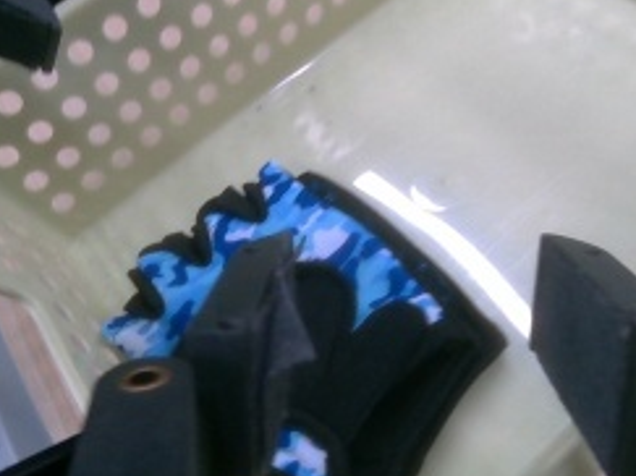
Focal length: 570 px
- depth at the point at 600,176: 21 cm.
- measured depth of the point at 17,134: 21 cm.
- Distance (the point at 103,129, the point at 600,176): 19 cm.
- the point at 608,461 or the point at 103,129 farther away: The point at 103,129.
